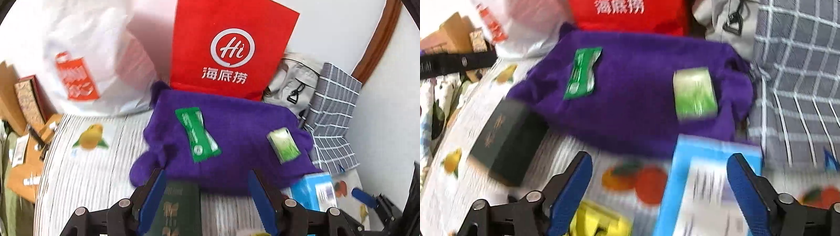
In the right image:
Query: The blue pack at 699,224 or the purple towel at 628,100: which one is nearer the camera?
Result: the blue pack
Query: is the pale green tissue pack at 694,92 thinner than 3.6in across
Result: yep
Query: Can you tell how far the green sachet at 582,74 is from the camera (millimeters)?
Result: About 347mm from the camera.
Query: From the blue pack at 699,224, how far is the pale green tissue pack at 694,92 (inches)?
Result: 6.8in
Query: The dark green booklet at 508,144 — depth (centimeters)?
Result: Depth: 21.1cm.
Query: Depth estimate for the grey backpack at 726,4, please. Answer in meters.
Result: 0.309m or so.
